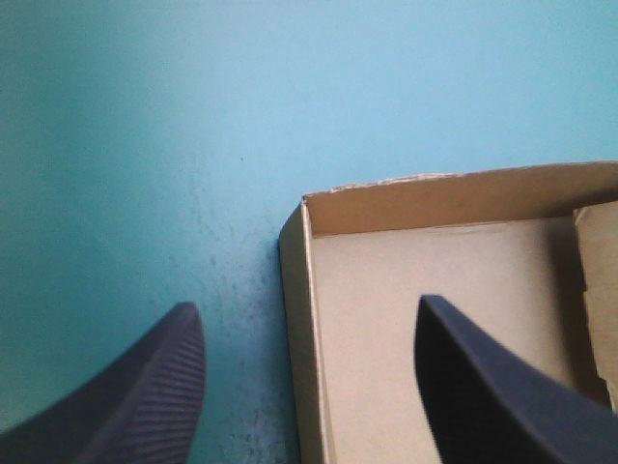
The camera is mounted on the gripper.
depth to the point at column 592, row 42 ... 0.436 m
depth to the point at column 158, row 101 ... 0.356 m
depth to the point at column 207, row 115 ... 0.360 m
